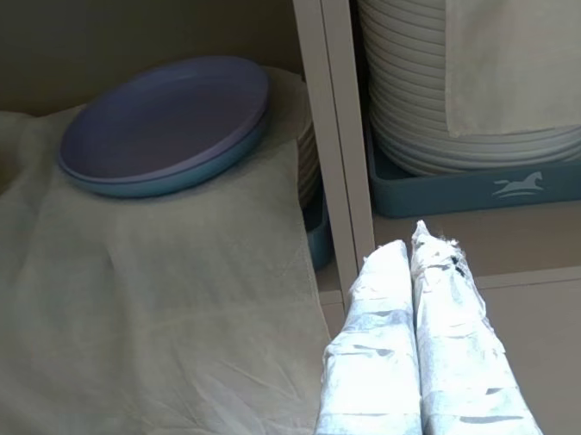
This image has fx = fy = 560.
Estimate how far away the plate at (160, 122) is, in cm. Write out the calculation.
Actual size: about 19.2 cm
Opposite edges: (58, 161), (268, 83)
Size in the image = sqrt((268 - 58)^2 + (161 - 83)^2) = 224 px
Distance = focal length * actual size / size in the image = 560 * 19.2 / 224 = 48.0 cm
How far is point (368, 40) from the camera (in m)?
0.45
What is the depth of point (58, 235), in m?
0.45
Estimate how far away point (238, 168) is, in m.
0.45
